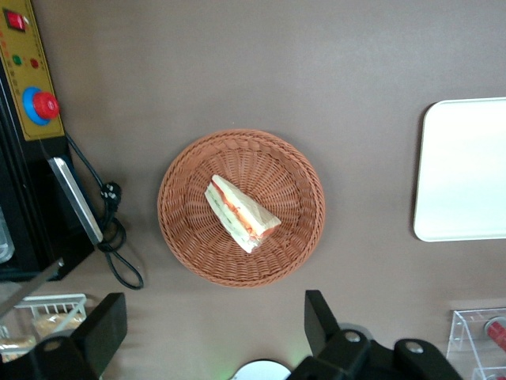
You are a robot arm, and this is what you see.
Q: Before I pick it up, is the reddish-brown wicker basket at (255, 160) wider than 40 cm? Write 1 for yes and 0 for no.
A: 0
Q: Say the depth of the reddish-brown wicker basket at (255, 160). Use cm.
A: 54.9 cm
